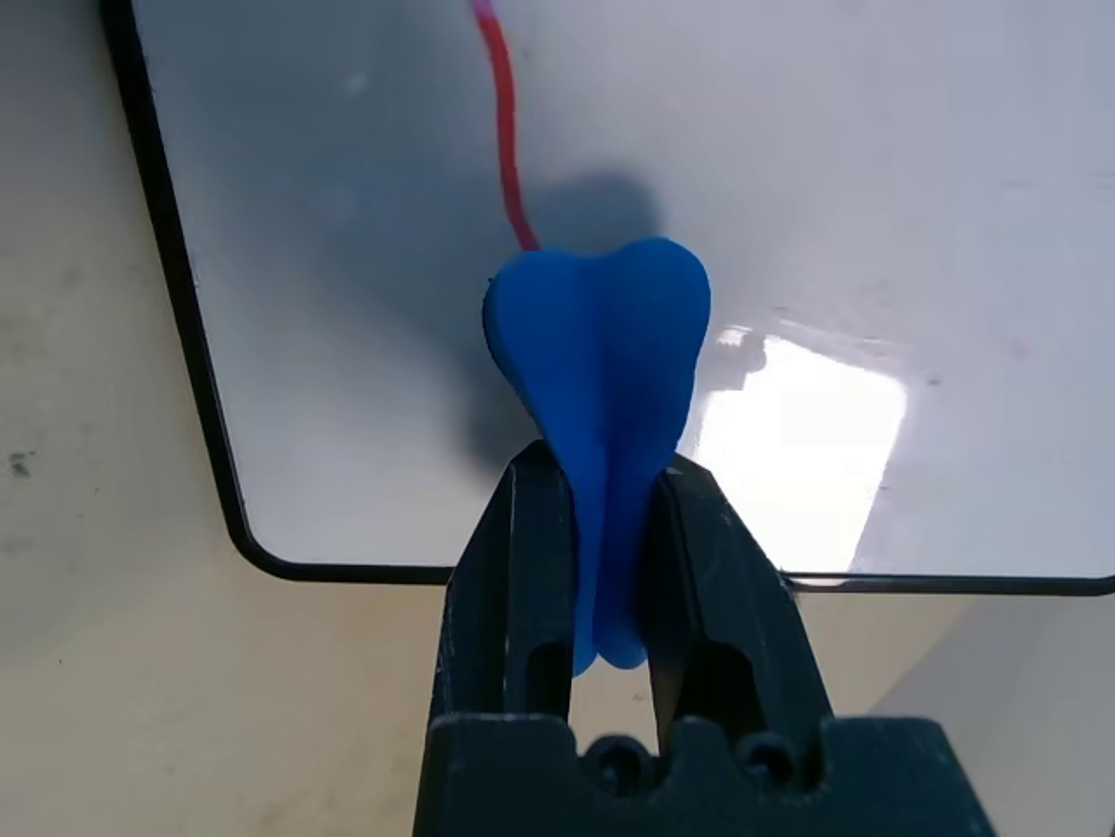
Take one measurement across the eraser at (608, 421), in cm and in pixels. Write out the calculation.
Real size ≈ 6.9 cm
Edge pixels: (591, 258), (635, 666)
Size in pixels = √((635 - 591)² + (666 - 258)²) = 410 px
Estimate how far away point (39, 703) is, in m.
0.163
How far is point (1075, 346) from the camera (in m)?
0.135
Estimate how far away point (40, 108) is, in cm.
10.9
